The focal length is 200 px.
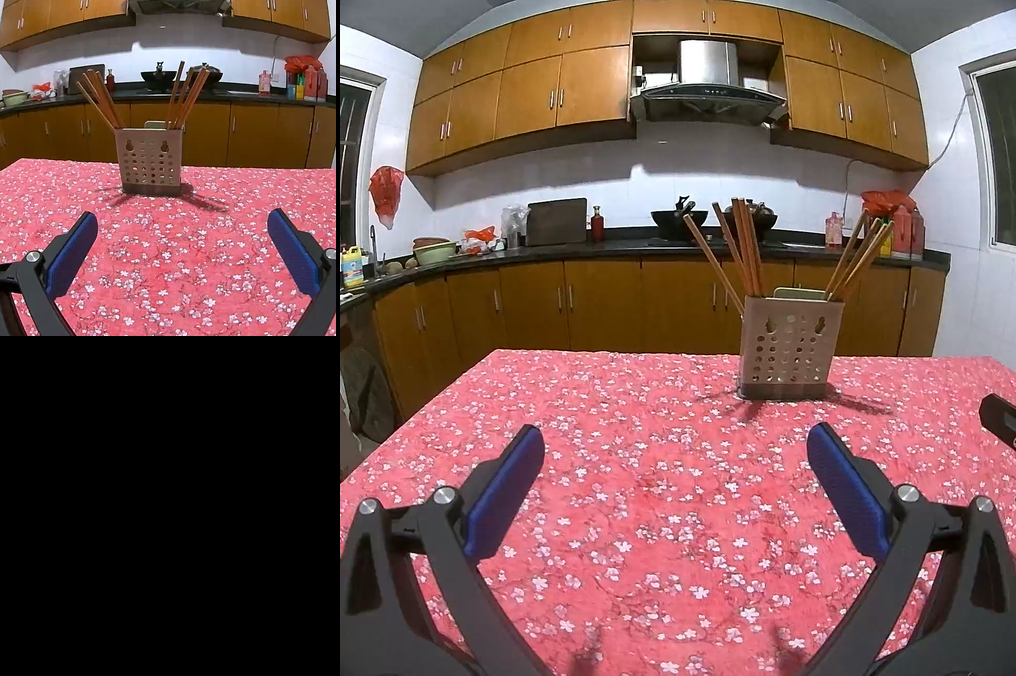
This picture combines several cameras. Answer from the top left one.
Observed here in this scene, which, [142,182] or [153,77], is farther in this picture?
[153,77]

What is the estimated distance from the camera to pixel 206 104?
1443 mm

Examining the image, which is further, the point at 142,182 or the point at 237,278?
the point at 142,182

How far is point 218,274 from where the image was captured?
240 mm

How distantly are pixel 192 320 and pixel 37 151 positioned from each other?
1.968 meters

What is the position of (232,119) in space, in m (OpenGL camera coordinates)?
(0.494, 0.369, -1.477)

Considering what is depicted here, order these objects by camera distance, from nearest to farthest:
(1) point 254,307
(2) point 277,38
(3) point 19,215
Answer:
(1) point 254,307 < (3) point 19,215 < (2) point 277,38

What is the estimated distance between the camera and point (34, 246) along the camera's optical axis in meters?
0.268

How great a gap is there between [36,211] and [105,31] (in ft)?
6.765

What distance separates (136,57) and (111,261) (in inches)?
78.88

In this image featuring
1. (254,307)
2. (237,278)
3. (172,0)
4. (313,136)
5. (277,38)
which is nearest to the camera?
(254,307)

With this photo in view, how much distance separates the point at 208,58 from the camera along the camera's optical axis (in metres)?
1.797

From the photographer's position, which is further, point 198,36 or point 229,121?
point 198,36

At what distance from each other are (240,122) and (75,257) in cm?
157.5

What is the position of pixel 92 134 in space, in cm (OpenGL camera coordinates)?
(-61.6, 26.5, -156.9)

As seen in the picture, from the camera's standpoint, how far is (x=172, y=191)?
432 millimetres

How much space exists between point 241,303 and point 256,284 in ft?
0.119

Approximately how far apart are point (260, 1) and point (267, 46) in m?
0.556

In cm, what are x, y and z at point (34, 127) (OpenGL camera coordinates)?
(-123.8, 34.5, -156.2)

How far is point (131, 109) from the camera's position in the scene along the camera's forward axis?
1481 mm

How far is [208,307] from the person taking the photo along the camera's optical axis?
19.5cm

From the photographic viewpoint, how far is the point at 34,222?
32.0 centimetres

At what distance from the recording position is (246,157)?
1600 mm
